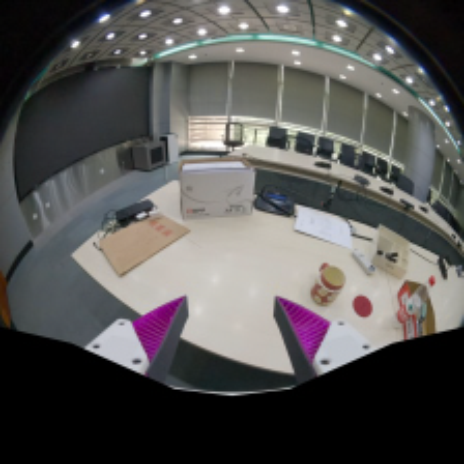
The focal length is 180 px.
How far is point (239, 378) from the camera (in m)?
0.907
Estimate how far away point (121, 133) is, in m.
2.771
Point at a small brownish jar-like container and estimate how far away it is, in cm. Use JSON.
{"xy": [330, 282], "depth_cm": 42.5}
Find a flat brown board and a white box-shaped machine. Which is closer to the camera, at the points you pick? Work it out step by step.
Flat brown board: pixel (143, 243), depth ≈ 64.2 cm
White box-shaped machine: pixel (216, 191), depth ≈ 74.0 cm
Compare the depths: 64.2 < 74.0
Closer to the camera: flat brown board
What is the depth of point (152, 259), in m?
0.586
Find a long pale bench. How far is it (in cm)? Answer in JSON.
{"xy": [228, 270], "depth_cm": 57.5}
